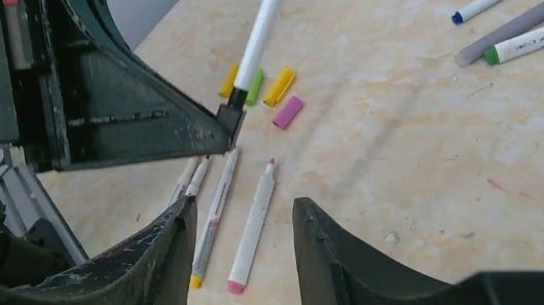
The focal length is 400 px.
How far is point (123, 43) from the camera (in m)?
0.227
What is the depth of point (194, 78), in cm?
48.4
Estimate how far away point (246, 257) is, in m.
0.292
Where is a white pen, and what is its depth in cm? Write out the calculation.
Location: (247, 250)
Edge pixels: (233, 292), (274, 162)
Span in pixels = √((274 - 233)² + (292 - 162)²) = 136 px
True span ≈ 10.8 cm
Depth = focal length × true span / span in pixels = 400 × 10.8 / 136 = 31.8 cm
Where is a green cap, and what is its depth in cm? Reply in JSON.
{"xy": [492, 56], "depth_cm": 27.6}
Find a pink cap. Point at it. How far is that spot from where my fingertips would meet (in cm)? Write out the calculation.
Where the fingertips would meet: pixel (244, 213), depth ≈ 14.9 cm
Pink cap: pixel (288, 113), depth ≈ 35.2 cm
Ahead = object depth - fingertip depth = 35.2 - 14.9 = 20.3 cm
Right of the fingertips ≈ 3.3 cm
Down from the fingertips ≈ -5.9 cm
Distance = √(ahead² + right² + down²) = √(20.3² + 3.3² + (-5.9)²) = 21.4 cm
